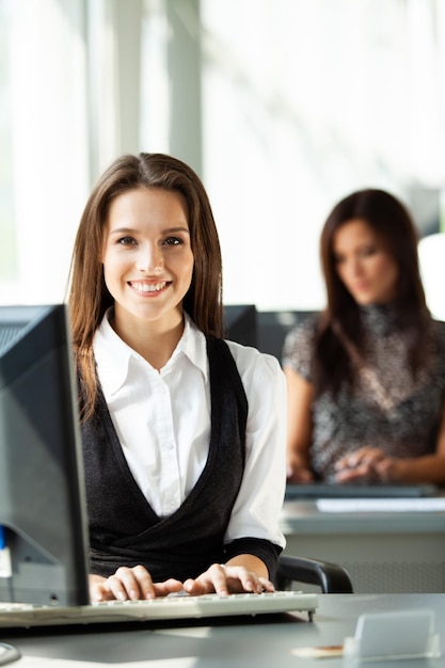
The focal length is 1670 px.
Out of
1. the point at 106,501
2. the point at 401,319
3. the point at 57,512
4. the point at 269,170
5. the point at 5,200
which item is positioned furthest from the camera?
the point at 269,170

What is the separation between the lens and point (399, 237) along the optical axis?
198 inches

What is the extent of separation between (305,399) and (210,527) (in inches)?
82.7

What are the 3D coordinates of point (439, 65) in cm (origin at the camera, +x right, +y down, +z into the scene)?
(94, -117, 730)

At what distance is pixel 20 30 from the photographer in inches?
237

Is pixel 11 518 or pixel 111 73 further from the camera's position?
pixel 111 73

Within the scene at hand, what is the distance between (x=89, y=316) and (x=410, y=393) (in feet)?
6.42

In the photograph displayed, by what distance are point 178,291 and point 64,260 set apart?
3.25 m

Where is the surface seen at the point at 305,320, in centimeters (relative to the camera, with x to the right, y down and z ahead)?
(25, -4, 493)

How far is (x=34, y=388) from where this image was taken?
6.46 ft

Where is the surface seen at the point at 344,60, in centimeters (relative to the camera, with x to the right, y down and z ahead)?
(53, -120, 736)

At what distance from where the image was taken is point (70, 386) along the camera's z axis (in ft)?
6.47

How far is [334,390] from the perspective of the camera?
15.9ft

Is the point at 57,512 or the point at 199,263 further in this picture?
the point at 199,263

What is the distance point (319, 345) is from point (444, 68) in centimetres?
279

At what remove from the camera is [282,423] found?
298 cm

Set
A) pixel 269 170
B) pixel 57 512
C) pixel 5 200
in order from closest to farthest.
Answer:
1. pixel 57 512
2. pixel 5 200
3. pixel 269 170

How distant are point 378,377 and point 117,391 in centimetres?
204

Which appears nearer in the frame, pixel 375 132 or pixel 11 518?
pixel 11 518

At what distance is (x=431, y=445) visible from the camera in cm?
480

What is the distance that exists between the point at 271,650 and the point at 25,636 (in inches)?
13.9

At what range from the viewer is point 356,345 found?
489 centimetres

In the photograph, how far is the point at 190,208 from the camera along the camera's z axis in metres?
3.04
